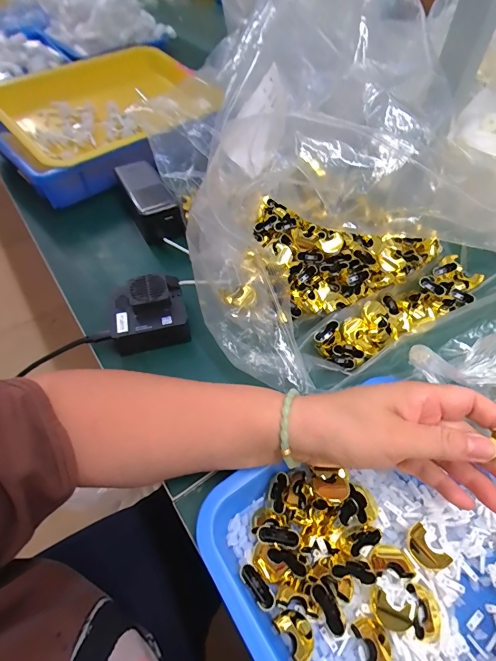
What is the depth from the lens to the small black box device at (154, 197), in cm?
49.8
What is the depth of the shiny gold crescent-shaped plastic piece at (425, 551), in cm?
25.8
